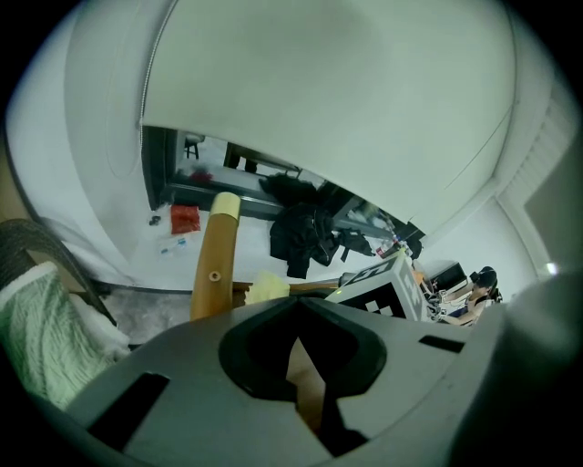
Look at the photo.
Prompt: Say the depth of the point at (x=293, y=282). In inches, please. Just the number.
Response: 23.3

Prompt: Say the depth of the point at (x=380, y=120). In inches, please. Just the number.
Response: 13.2

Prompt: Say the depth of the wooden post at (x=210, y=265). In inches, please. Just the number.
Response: 3.4

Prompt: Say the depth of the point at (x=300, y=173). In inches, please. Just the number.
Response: 50.0

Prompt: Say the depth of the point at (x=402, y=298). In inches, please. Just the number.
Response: 3.2

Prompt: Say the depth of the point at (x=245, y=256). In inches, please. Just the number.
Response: 21.3

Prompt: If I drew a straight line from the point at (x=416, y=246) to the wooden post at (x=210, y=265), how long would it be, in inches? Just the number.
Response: 106.7

